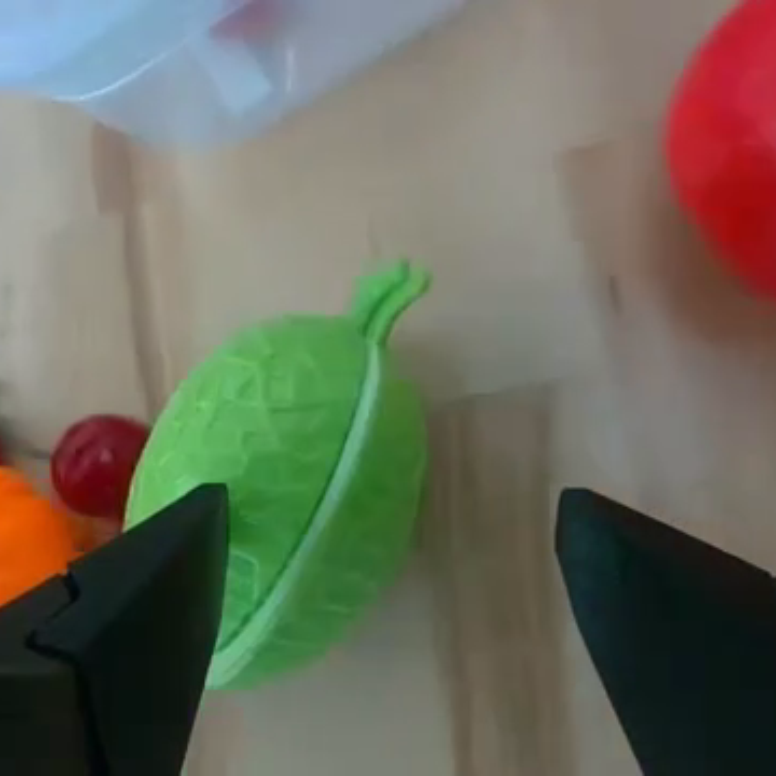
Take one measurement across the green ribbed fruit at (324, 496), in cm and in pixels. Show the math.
Physical size: about 5.1 cm
Endpoints: (241, 330), (374, 596)
Apparent size = sqrt((374 - 241)^2 + (596 - 330)^2) = 297 px
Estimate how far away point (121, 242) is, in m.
0.175
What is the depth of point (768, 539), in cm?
12.6
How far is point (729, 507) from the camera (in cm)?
12.9
